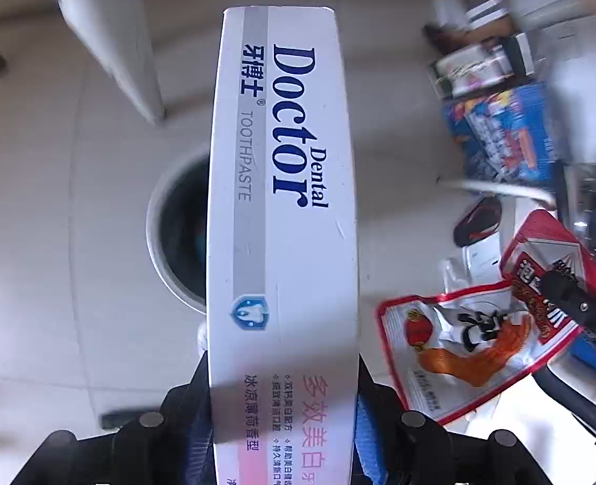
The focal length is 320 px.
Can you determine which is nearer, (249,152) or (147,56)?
(249,152)

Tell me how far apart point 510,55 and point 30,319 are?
1.340m

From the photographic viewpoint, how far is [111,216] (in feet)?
2.030

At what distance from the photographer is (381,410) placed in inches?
3.21

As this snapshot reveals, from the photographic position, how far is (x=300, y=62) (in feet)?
0.333

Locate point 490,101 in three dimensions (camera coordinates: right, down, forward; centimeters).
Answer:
(48.7, -36.8, 65.0)

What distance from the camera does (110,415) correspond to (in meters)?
0.632

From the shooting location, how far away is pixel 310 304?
91 mm

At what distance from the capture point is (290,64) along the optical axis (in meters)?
0.101

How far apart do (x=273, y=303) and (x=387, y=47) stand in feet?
3.005

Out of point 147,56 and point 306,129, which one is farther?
point 147,56

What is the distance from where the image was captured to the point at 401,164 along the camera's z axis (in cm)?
80.1

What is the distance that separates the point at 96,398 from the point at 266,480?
32.27 inches

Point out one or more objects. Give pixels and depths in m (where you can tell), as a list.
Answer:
- white trash bin (173, 238): 0.456 m
- packet (477, 338)
- long white toothpaste box (283, 212): 0.093 m

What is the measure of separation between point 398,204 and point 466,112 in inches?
13.43

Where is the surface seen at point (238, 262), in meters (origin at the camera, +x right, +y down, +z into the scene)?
(-0.017, 0.006, 0.089)

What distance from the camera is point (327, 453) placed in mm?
85

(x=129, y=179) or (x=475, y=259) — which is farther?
(x=475, y=259)
